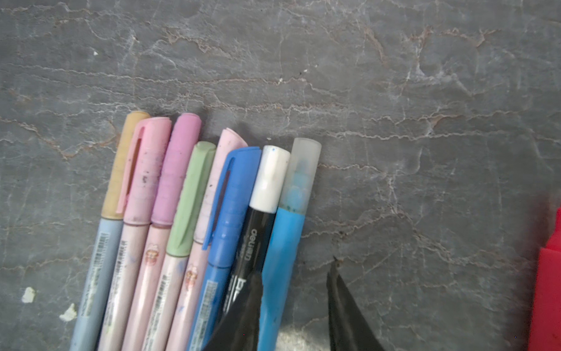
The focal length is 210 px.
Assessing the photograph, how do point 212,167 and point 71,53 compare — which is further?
point 71,53

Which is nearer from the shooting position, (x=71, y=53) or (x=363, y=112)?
(x=363, y=112)

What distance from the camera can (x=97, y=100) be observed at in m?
0.143

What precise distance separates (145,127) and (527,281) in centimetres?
21.4

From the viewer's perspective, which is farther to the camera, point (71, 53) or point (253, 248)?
point (71, 53)

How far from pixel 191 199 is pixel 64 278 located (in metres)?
0.097

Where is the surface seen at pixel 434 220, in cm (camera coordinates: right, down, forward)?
(8.1, 2.2, 10.8)

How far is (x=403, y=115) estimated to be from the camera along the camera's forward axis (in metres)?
0.115

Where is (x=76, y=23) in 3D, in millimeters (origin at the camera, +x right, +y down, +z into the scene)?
(-145, -101, 152)

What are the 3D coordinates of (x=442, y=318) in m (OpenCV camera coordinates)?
(0.081, 0.067, 0.104)

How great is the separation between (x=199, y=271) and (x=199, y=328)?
25 mm

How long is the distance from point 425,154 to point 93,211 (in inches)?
7.87

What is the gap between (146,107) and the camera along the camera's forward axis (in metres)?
0.138

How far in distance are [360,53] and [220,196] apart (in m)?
0.112

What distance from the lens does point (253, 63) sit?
0.428 ft

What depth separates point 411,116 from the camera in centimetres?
11.5

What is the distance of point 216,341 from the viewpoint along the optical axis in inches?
2.63

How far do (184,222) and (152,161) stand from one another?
3.7 cm

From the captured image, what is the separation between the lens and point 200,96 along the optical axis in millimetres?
133

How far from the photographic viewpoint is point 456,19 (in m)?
0.115

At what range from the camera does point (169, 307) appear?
0.117 metres
